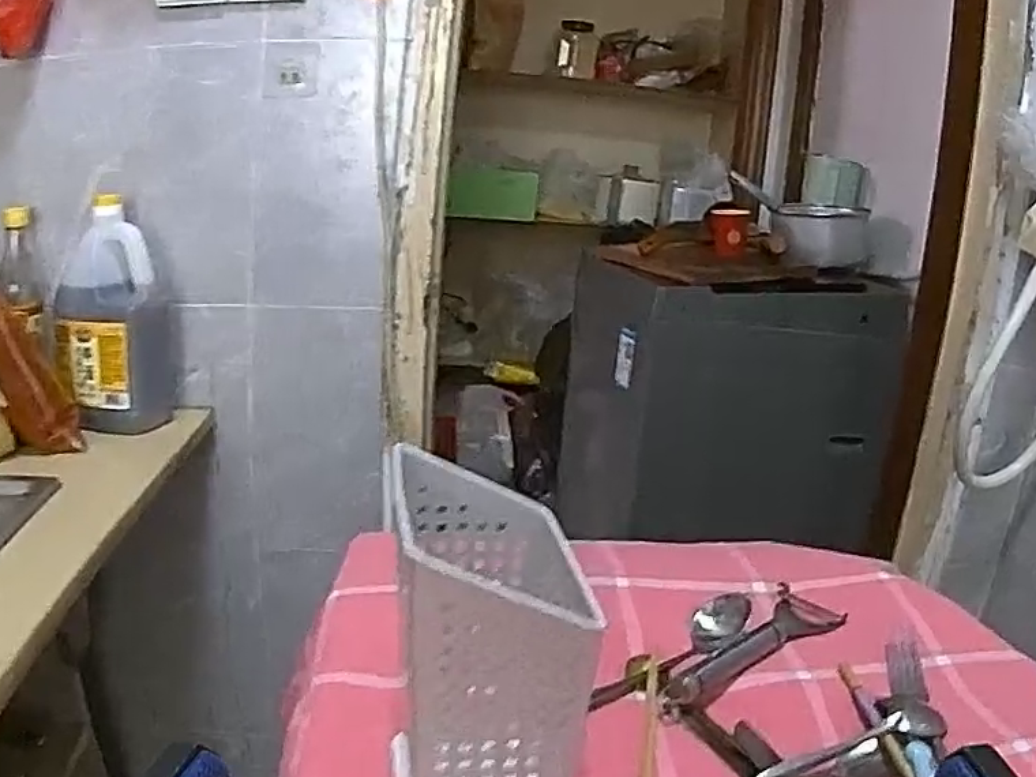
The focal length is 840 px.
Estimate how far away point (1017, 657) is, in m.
0.528
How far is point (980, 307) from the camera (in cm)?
97.5
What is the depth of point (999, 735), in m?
0.437
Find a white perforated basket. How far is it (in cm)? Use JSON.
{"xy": [500, 623], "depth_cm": 30.0}
